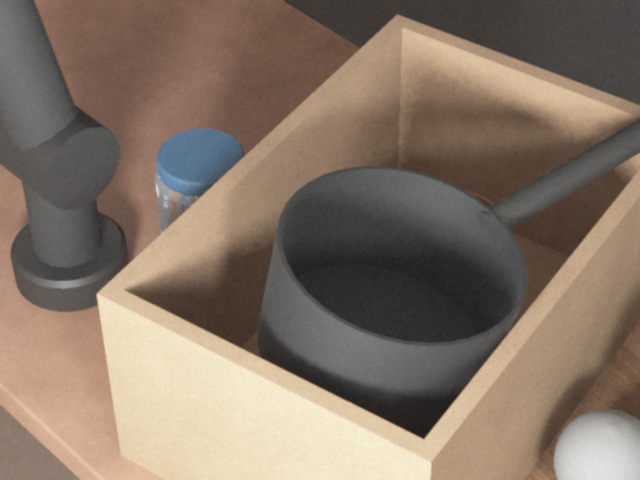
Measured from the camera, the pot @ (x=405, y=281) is 1.17 m away.
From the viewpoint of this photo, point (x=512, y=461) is 1.12 m away.
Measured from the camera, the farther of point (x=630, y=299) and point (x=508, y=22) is point (x=508, y=22).
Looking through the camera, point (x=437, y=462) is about 0.98 m away.
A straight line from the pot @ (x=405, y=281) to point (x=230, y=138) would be 0.18 m long.
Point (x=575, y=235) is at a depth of 1.32 m.
